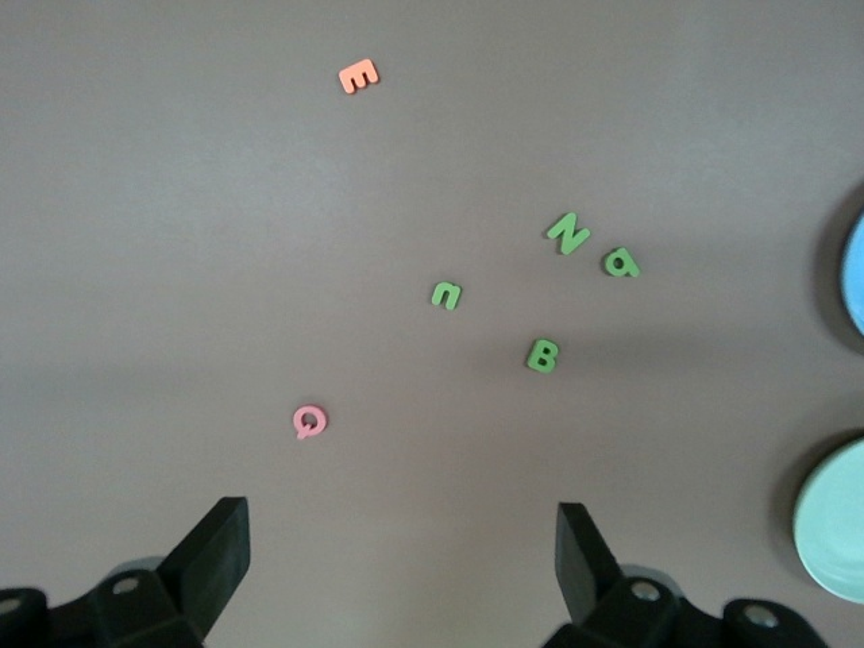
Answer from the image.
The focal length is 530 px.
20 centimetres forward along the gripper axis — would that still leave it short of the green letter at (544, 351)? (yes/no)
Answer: Yes.
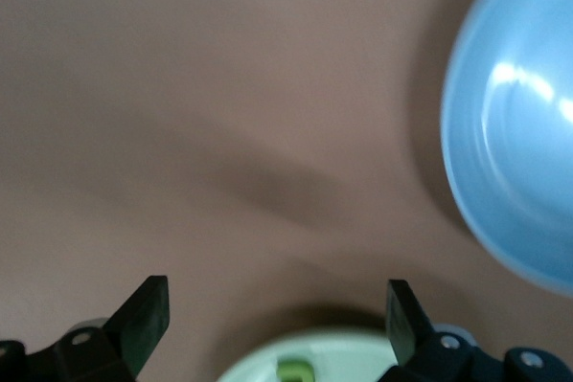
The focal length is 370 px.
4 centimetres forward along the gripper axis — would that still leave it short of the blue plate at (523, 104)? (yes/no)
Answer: No.
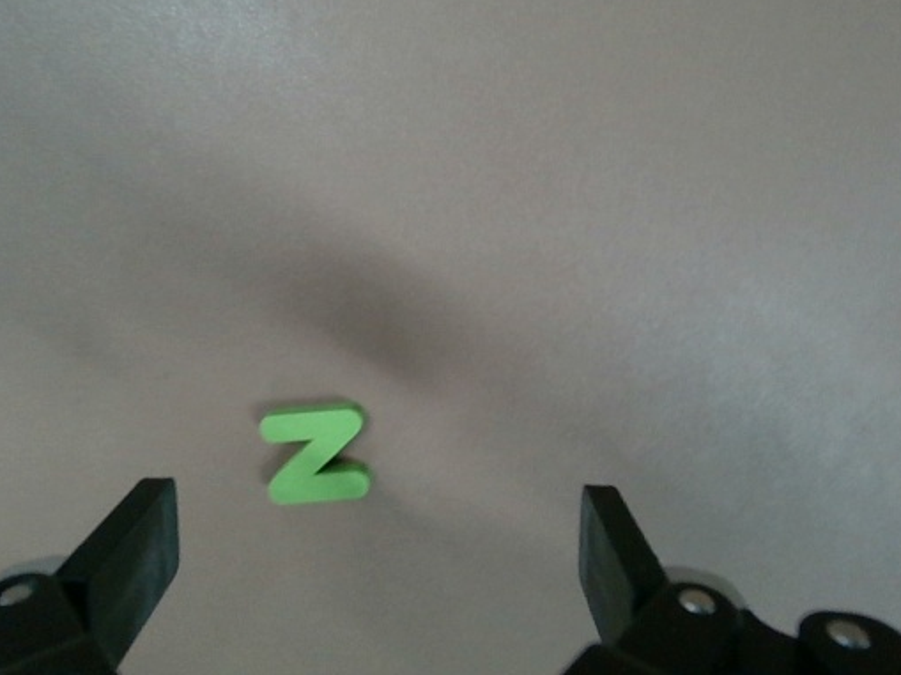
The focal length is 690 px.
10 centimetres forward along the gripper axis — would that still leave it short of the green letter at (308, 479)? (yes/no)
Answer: No.
